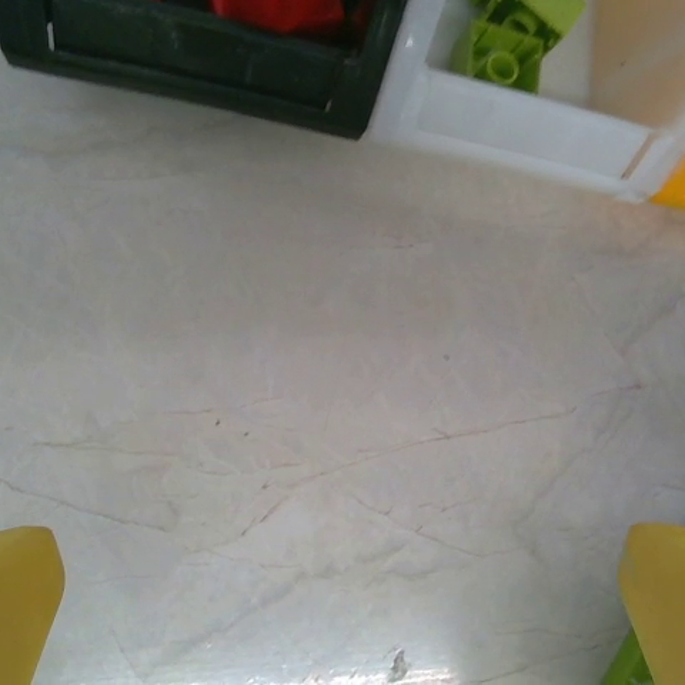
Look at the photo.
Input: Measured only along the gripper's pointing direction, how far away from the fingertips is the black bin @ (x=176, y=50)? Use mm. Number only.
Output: 133
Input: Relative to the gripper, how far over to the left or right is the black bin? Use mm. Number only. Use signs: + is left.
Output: +51
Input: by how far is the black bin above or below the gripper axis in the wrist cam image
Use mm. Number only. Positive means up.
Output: +79
